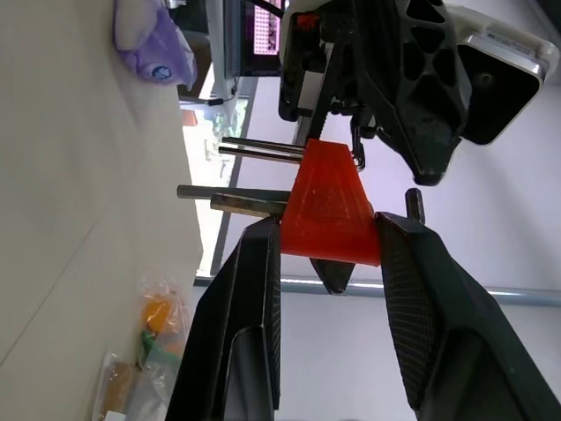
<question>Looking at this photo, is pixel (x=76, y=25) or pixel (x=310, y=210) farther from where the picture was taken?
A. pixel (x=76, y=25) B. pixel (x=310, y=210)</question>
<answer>A.</answer>
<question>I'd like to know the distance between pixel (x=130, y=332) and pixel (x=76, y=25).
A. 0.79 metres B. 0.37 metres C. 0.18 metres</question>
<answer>B.</answer>
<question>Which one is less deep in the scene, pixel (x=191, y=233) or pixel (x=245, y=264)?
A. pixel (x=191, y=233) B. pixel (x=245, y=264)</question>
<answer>B.</answer>
